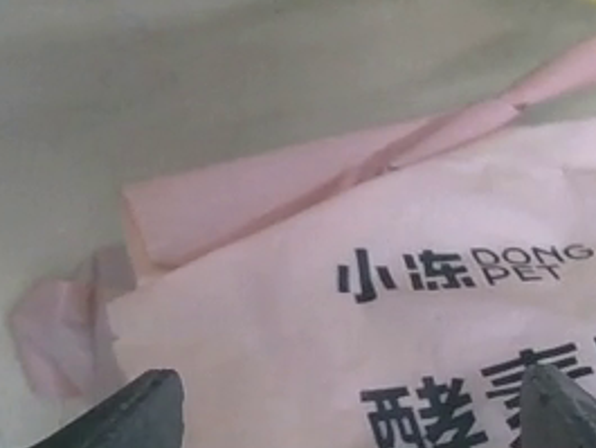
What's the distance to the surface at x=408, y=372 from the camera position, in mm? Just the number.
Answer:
177
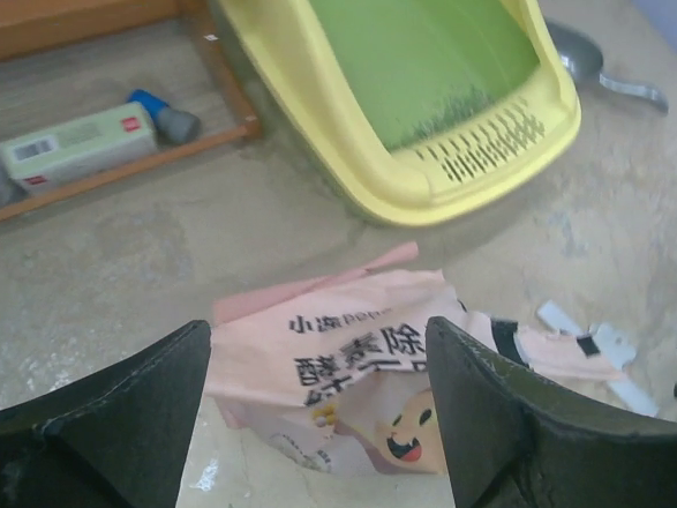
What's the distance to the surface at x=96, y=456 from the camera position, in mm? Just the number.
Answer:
77
